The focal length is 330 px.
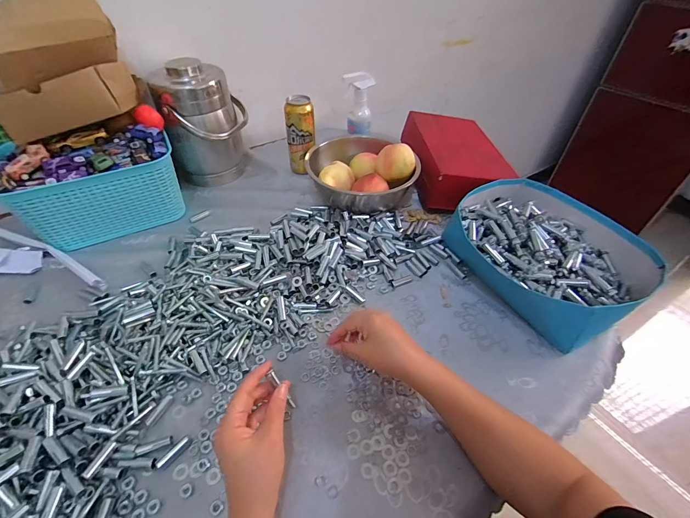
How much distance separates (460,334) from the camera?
1.674 ft

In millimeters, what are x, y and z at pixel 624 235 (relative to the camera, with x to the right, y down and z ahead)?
(471, -39, 555)

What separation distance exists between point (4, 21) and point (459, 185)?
738 mm

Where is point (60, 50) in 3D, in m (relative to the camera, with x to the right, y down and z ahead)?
(-0.431, -0.315, 0.497)

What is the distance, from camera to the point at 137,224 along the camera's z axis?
0.64 m

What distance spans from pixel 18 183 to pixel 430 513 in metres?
0.75

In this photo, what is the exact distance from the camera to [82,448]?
0.36 metres

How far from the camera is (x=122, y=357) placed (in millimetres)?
437

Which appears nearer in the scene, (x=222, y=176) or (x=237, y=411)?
(x=237, y=411)

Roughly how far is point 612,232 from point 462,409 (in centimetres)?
44.1

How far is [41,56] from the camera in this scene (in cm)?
48.8

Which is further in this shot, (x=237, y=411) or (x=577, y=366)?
(x=577, y=366)

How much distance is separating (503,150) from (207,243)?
2.08m

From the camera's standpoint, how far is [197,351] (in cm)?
46.0

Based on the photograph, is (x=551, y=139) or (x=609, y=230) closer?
(x=609, y=230)

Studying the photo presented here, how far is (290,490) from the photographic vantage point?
36.4cm

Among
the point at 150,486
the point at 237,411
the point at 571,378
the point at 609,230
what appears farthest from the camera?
the point at 609,230

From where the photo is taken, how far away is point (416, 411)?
42.5 centimetres

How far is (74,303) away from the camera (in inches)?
20.53

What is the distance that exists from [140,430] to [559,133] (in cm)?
233.0

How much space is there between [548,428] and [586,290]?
20.7cm

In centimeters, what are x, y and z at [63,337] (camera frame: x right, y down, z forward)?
(-40.5, 11.3, 47.3)

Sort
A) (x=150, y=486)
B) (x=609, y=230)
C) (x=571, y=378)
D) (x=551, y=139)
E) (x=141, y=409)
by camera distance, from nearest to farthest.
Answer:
(x=150, y=486) → (x=141, y=409) → (x=571, y=378) → (x=609, y=230) → (x=551, y=139)
